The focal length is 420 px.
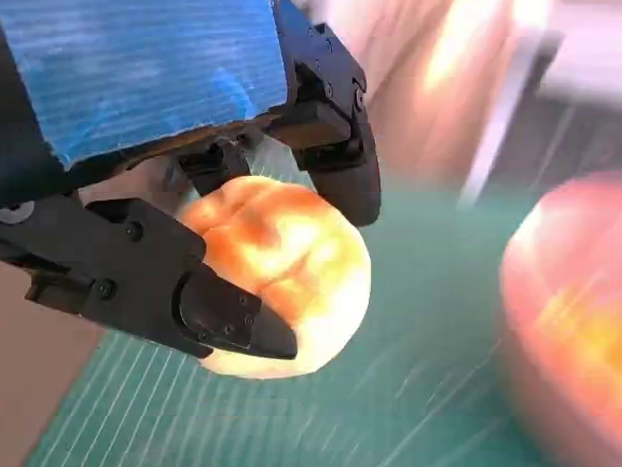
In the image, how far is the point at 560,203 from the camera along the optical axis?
0.861ft

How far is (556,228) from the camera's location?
10.45 inches

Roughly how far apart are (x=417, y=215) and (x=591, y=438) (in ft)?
0.828

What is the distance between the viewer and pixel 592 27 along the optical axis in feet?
2.723

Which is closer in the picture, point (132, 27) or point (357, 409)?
point (132, 27)

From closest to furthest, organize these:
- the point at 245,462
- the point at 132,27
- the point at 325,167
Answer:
1. the point at 132,27
2. the point at 325,167
3. the point at 245,462

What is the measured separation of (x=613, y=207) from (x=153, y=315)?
29.1 cm

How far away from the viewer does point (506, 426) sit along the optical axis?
252mm

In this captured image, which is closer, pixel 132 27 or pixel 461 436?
pixel 132 27

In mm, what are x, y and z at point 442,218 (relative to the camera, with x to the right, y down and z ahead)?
(122, -14, 397)

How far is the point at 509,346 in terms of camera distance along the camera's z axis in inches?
7.99

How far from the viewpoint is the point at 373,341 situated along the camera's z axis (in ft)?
0.953

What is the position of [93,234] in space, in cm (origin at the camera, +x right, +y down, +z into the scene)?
(-3.8, 0.0, 7.3)

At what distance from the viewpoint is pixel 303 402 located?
0.254 metres

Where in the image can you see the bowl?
(580, 334)

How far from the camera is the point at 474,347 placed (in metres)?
0.292

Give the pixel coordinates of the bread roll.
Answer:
(282, 274)

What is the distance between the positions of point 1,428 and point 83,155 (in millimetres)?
253

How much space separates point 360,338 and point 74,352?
0.188m
